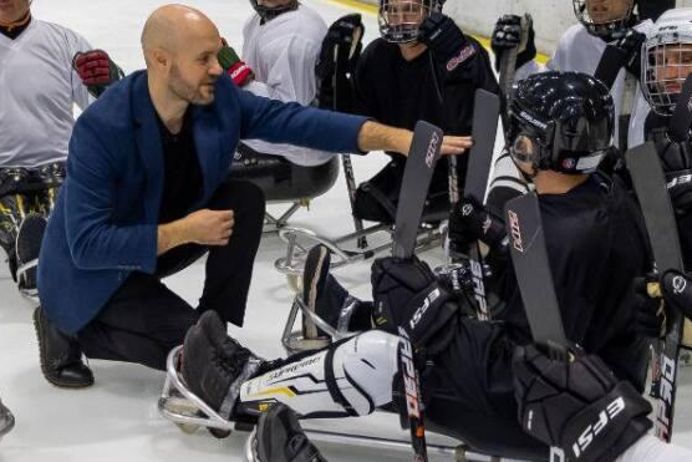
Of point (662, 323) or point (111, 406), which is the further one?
point (111, 406)

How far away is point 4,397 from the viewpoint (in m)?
3.29

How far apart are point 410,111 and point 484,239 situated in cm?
170

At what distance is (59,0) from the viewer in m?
12.0

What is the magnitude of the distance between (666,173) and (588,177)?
1.73 feet

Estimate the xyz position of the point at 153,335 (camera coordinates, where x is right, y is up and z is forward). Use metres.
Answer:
(-0.52, -0.28, 3.19)

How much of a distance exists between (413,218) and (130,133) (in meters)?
1.05

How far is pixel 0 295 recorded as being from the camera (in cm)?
410

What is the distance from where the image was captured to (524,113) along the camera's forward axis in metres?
2.42

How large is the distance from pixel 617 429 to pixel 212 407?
1402 millimetres

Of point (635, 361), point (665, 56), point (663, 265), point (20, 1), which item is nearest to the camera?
point (663, 265)

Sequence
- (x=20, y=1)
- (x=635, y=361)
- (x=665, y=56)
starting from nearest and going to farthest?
(x=635, y=361) < (x=665, y=56) < (x=20, y=1)

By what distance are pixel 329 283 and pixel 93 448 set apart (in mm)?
817

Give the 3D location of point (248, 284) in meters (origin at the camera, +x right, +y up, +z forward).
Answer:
(-0.28, -0.15, 3.36)

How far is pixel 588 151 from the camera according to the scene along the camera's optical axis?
238 centimetres

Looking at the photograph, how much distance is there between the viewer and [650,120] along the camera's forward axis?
3.29 m

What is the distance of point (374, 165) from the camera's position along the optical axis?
5.73 metres

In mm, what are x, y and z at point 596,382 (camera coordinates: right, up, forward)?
(358, -218, 1738)

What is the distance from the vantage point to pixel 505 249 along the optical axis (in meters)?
2.74

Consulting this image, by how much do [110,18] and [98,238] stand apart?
801 cm

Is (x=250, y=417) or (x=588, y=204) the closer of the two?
(x=588, y=204)

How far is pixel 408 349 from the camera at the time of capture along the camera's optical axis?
8.04 feet

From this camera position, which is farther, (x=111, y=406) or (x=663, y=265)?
(x=111, y=406)
